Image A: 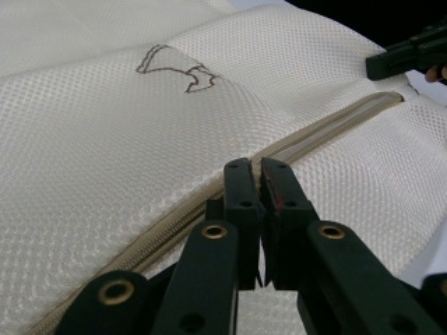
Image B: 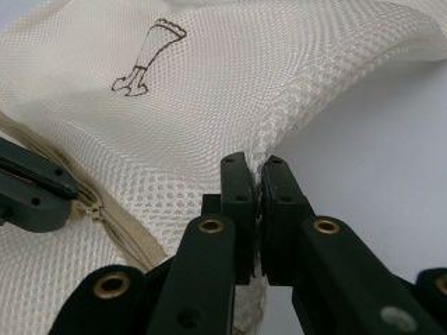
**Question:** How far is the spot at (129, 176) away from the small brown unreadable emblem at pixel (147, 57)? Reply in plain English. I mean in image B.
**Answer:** The direct distance between the spot at (129, 176) and the small brown unreadable emblem at pixel (147, 57) works out to 16.1 cm.

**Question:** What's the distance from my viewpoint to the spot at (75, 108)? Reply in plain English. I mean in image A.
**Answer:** The spot at (75, 108) is at a depth of 23.6 cm.

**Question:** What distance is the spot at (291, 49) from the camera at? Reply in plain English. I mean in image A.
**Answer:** From where the picture was taken, the spot at (291, 49) is about 31.1 cm away.

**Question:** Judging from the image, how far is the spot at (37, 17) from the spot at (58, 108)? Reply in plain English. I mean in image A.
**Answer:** Going straight from the spot at (37, 17) to the spot at (58, 108) covers 16.8 cm.

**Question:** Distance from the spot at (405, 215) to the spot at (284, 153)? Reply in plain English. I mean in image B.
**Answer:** A string stretched from the spot at (284, 153) to the spot at (405, 215) would measure 7.4 cm.

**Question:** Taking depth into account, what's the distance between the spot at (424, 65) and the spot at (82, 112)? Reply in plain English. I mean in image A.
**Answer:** The vector from the spot at (424, 65) to the spot at (82, 112) has a length of 30.0 cm.

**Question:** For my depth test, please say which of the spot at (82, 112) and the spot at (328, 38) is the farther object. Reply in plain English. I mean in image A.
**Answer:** From the camera's viewpoint, the farther of the spot at (82, 112) and the spot at (328, 38) is the spot at (328, 38).

